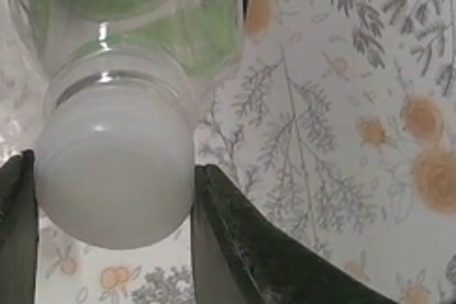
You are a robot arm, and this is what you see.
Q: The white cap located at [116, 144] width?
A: Around 3.0 cm
